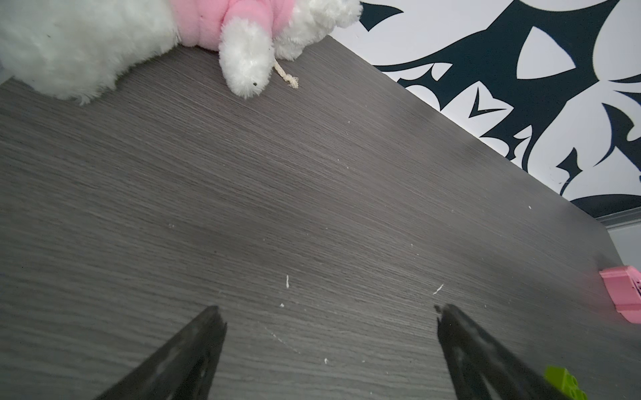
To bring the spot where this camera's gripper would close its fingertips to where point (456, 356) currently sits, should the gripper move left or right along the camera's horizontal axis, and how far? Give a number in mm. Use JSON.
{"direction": "right", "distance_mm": 48}

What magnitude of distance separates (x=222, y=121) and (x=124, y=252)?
137 mm

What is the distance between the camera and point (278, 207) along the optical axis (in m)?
0.222

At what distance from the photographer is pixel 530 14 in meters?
0.355

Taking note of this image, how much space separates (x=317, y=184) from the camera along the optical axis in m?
0.254

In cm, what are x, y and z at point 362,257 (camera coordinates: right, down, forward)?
(3.9, 6.6, 24.1)

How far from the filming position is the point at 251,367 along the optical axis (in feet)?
0.531

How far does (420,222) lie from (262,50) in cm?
26.5

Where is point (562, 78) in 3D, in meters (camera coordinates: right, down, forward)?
(0.443, -0.201, 0.419)

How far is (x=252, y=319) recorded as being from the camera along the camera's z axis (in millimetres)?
174

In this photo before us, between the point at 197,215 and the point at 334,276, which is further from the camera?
the point at 334,276

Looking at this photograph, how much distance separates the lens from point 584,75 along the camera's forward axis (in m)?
0.409

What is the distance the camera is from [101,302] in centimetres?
14.2

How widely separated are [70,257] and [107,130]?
9.6 centimetres

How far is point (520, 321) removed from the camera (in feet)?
1.027

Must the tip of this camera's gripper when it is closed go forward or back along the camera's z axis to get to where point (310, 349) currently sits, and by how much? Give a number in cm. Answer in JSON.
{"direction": "forward", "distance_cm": 8.8}

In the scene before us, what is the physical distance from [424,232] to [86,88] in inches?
14.49

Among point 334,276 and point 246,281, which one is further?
point 334,276

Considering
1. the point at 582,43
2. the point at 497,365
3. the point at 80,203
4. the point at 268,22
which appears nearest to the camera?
the point at 497,365

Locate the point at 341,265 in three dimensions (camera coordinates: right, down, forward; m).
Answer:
(0.015, 0.069, 0.226)

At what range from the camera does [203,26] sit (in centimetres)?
20.4

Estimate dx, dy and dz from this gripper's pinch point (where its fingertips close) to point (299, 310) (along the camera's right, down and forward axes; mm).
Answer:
(-23, 44, 97)

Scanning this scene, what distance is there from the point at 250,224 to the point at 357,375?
154 millimetres

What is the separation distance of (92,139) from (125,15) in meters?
0.092

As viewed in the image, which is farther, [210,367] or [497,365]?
[210,367]

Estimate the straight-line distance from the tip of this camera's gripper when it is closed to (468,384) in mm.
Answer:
54

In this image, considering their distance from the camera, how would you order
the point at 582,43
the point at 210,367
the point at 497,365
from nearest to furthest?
1. the point at 497,365
2. the point at 210,367
3. the point at 582,43
